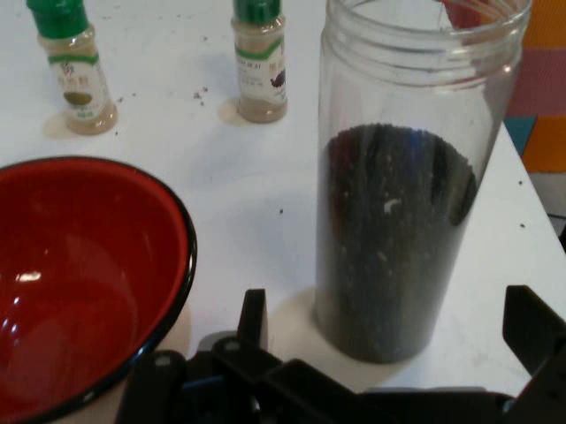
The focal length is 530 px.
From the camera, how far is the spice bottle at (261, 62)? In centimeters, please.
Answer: 37.9 centimeters.
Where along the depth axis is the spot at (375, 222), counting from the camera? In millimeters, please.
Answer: 200 millimeters.
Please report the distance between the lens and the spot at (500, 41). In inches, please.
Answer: 5.9 inches.
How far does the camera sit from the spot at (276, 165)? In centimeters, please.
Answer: 38.3 centimeters.
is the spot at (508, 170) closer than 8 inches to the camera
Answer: No.
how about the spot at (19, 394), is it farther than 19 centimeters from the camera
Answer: Yes.
